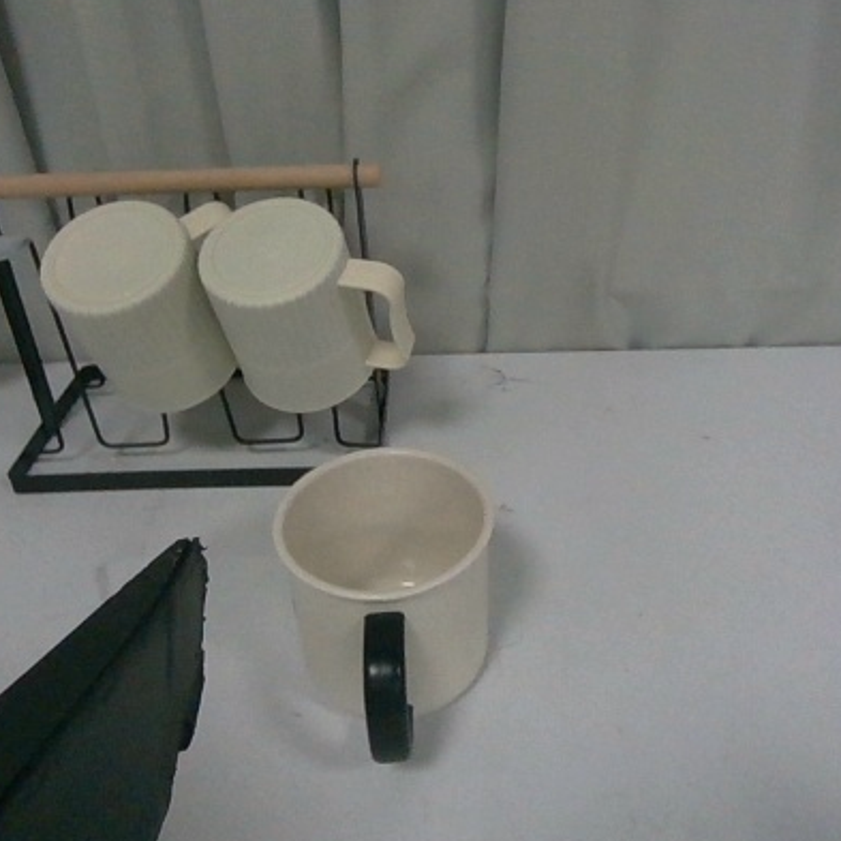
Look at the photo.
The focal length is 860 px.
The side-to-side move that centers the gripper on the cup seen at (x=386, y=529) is 4 cm left.
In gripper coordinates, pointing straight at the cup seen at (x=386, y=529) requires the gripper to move down.
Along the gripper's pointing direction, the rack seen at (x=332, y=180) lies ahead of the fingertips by 39 cm.
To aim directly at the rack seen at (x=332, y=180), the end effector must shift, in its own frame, down.
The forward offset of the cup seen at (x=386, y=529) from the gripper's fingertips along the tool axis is 25 cm.
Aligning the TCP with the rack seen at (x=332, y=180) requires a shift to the left.
